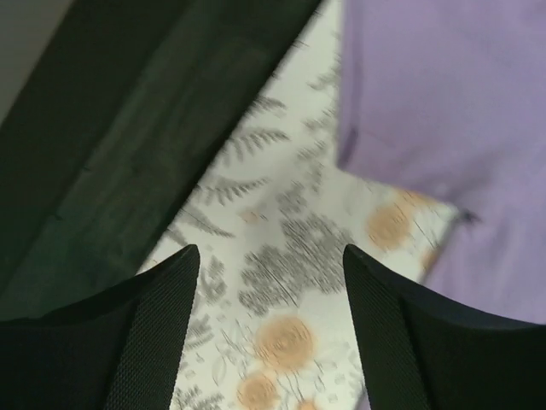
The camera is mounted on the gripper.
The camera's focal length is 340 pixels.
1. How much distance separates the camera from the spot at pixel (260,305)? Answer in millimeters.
226 mm
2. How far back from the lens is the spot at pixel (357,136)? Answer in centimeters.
21.1 cm
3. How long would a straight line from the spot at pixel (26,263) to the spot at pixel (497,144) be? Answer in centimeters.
32.0 cm
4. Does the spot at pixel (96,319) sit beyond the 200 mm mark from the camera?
no
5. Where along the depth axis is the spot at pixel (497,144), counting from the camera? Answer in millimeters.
211 mm
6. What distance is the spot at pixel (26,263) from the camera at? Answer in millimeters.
224 mm
